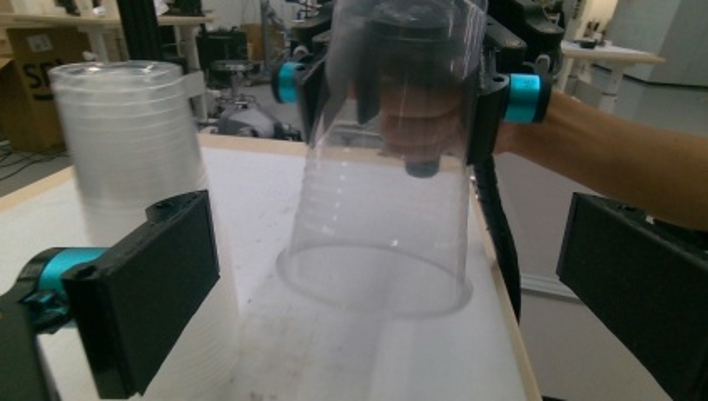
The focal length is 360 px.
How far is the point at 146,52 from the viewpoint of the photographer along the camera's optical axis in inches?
47.33

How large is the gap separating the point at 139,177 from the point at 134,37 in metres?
1.292

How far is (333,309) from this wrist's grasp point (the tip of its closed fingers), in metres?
0.191

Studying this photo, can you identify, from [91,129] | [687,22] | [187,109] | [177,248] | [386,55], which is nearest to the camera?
[177,248]

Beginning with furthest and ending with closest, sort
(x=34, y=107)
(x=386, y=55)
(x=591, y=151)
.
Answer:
(x=34, y=107), (x=591, y=151), (x=386, y=55)

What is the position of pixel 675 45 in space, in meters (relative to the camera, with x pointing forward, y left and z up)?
(3.584, -3.193, 1.539)

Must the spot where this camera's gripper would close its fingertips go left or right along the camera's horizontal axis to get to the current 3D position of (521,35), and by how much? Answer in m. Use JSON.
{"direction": "right", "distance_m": 0.057}

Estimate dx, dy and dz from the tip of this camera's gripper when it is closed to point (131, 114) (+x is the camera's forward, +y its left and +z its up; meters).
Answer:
(0.044, 0.108, 0.045)

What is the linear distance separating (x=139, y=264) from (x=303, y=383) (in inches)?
7.65

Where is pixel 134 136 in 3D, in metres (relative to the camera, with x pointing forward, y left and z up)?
(0.161, 0.098, 0.029)

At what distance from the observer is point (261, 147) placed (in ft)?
1.977

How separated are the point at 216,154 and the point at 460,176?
0.532 metres

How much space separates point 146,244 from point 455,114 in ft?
0.266

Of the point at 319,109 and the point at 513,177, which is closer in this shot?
the point at 319,109

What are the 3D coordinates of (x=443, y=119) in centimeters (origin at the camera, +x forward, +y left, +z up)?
(10.1, -2.5, 2.3)

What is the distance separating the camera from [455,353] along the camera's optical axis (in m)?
0.254

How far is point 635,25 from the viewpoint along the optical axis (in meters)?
3.611

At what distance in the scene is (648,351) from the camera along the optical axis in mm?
65

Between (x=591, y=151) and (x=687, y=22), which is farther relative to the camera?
(x=687, y=22)

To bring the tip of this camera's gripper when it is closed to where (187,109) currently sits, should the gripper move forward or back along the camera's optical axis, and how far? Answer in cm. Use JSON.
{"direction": "forward", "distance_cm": 6.5}

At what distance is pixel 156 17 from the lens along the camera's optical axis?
119.9 centimetres

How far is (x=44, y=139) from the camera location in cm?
208.5

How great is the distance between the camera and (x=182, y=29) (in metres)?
2.665

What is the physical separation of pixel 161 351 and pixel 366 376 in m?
0.190

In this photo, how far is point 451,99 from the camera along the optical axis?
0.098 metres

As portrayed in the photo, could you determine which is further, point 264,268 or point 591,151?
point 264,268

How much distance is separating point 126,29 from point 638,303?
4.830 ft
